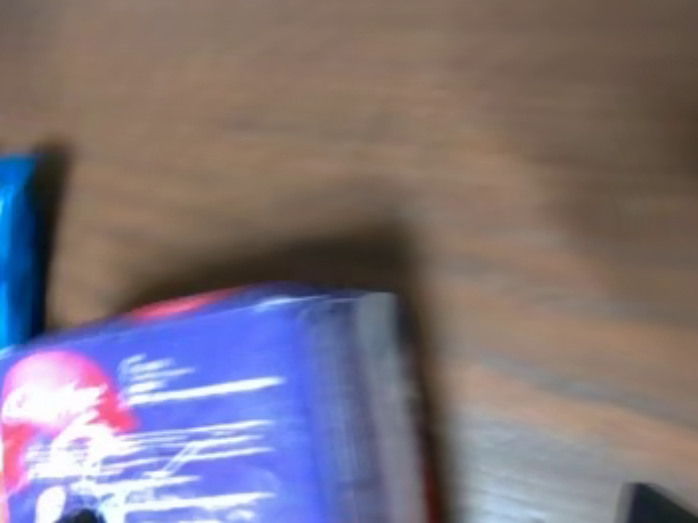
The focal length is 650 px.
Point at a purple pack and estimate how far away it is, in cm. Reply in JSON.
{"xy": [205, 418], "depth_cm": 17.3}
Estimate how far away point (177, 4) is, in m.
0.248
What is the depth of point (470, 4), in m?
0.203
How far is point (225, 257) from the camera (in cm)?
23.8
